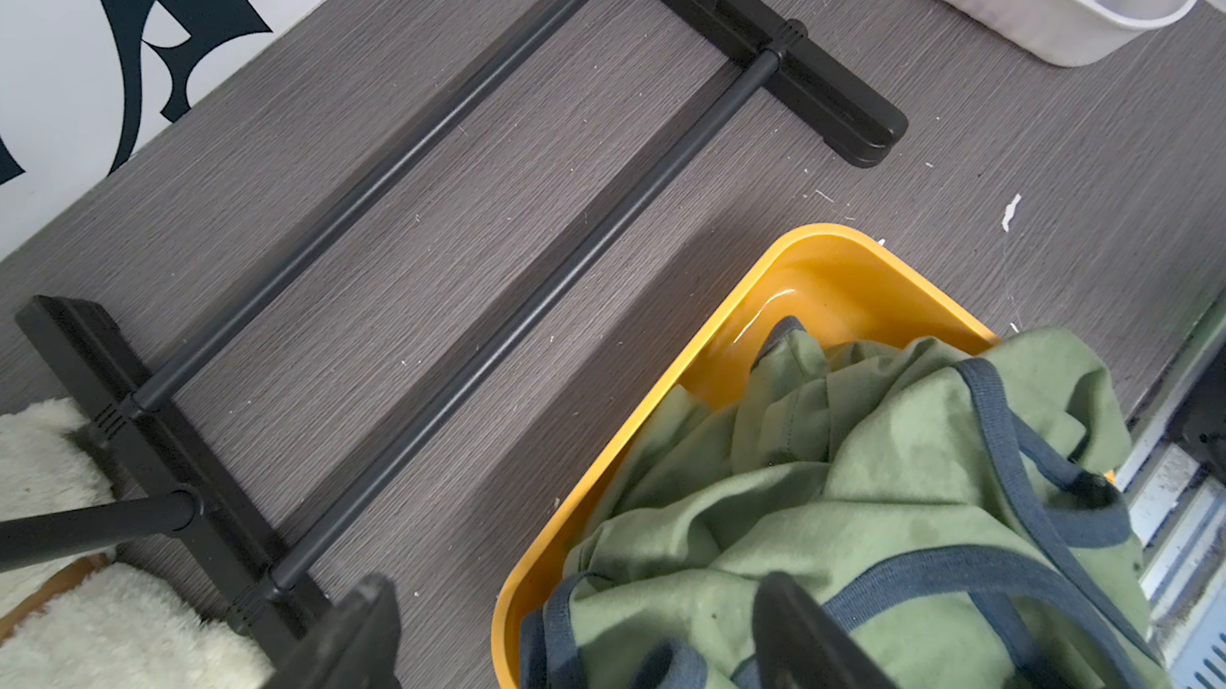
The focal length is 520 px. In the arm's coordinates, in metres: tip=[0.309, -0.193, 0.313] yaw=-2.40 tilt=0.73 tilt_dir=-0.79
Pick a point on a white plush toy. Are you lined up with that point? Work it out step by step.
White plush toy: pixel (66, 659)
Spot straight below the gripper: (578, 505)
Offset right in the picture ≈ -0.288 m
Offset up in the picture ≈ -0.076 m
Picture right, in the arm's axes = (cos(yaw), sin(yaw)) = (cos(-2.40), sin(-2.40)) = (-0.737, -0.675)
Picture up, in the arm's axes = (-sin(yaw), cos(yaw)) = (0.675, -0.737)
Move = offset right * picture right + offset up * picture up = -0.288 * (-0.737, -0.675) + (-0.076) * (0.675, -0.737) = (0.161, 0.250) m
Goal = tip + move = (0.309, -0.193) + (0.161, 0.250) = (0.470, 0.057) m
Distance to move = sqrt(0.161^2 + 0.250^2) = 0.297 m
Lined up (within 0.02 m)? 0.297 >= 0.02, so no
